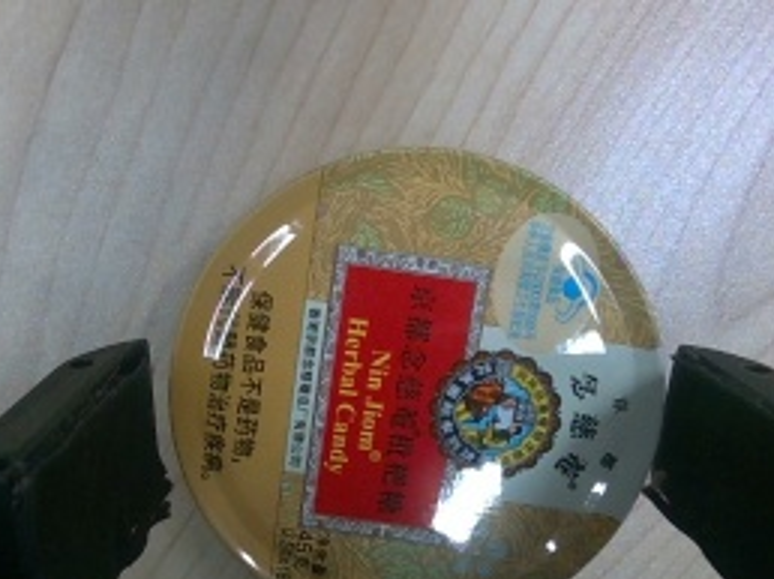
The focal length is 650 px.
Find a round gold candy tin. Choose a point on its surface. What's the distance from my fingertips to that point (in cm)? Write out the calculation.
Where the fingertips would meet: at (403, 403), depth ~ 11.4 cm
Round gold candy tin: at (415, 367), depth ~ 9.2 cm
Forward = object depth - fingertip depth = 9.2 - 11.4 = -2.2 cm
Right of the fingertips ~ 0.0 cm
Down from the fingertips ~ -0.6 cm
Distance = sqrt(forward**2 + right**2 + down**2) = sqrt((-2.2)**2 + 0.0**2 + (-0.6)**2) = 2.3 cm
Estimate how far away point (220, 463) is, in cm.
9.5
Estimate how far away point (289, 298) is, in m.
0.091
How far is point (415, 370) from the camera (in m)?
0.092
